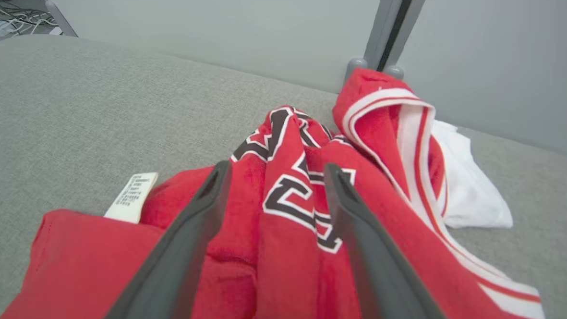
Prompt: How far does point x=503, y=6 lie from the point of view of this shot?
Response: The camera is 316 mm from point x=503, y=6.

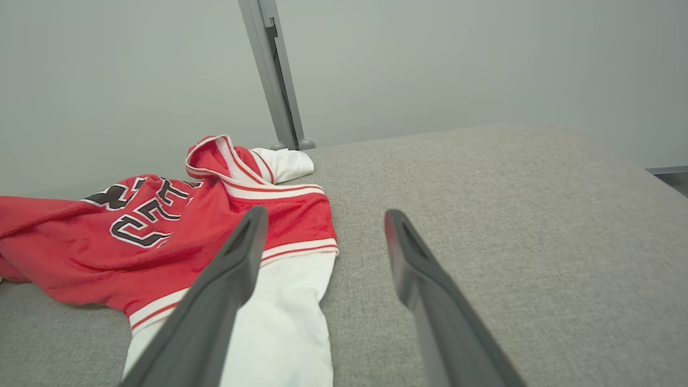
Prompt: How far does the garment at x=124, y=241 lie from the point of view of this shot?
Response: The camera is 237 mm from the garment at x=124, y=241.

